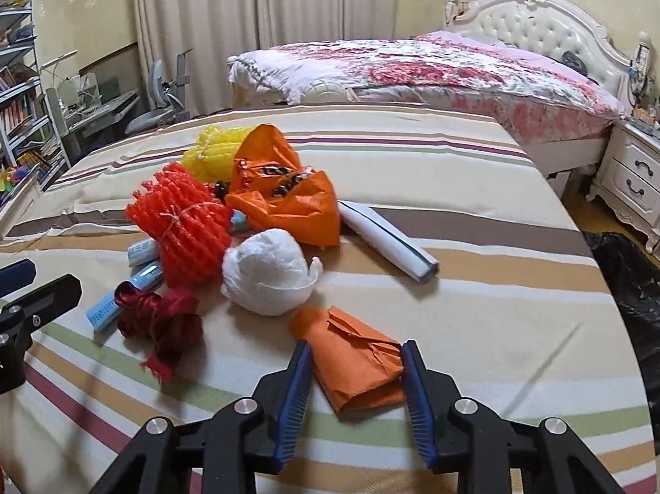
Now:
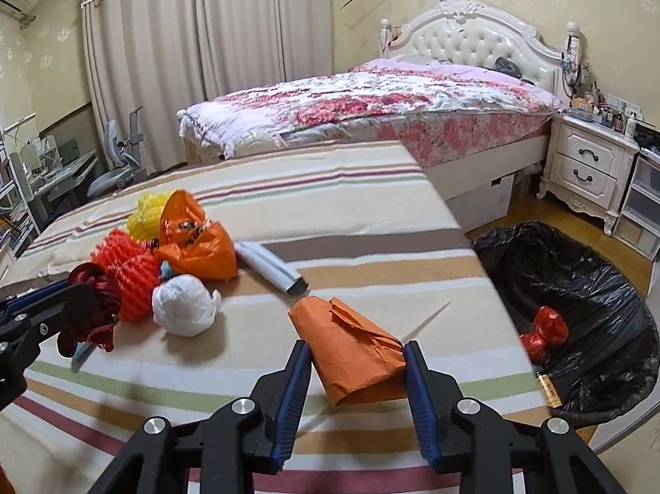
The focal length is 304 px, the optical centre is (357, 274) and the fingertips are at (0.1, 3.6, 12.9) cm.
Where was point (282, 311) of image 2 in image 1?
[405, 302]
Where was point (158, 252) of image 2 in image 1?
[232, 199]
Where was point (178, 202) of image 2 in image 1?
[261, 139]
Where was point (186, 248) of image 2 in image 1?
[273, 199]
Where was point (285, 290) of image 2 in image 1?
[415, 274]
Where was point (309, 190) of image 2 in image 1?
[409, 153]
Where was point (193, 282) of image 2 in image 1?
[287, 237]
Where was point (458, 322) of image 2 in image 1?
[593, 343]
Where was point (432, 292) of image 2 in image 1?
[567, 304]
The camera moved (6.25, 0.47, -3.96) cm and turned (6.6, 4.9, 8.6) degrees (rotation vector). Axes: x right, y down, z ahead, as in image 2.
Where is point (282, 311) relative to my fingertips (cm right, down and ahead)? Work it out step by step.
Same point in image 1: (405, 302)
Lens distortion: small
Without the rotation = (405, 302) rotated by (-6.6, -4.9, -8.6) degrees = (386, 332)
Disparity in x = 386 - 282 = 104 px
Pixels from centre = 386 - 357 = 29 px
Depth = (focal length * move right - pixels from centre * move ahead) / disparity = (304 * 6.25 - 29 * (-3.96)) / 104 = (1900 - (-114.84)) / 104 = 2014.84 / 104 = 19.4 cm
Right of the camera ~ -5.0 cm
Down from the camera ~ 2.4 cm
From the fingertips = (right, down, depth) - fingertips = (-5.0, 2.4, 19.4) - (0.1, 3.6, 12.9) = (-5.1, -1.2, 6.5) cm
Is that point where the fingertips would close? no
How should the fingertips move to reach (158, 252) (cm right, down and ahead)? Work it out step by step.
Same point in image 1: (232, 199)
Lens distortion: too large to triangulate
Estimated depth ~ 19.0 cm
Right of the camera ~ -14.8 cm
Down from the camera ~ -1.7 cm
From the fingertips = (right, down, depth) - fingertips = (-14.8, -1.7, 19.0) - (0.1, 3.6, 12.9) = (-14.9, -5.3, 6.1) cm
Is that point where the fingertips would close? no
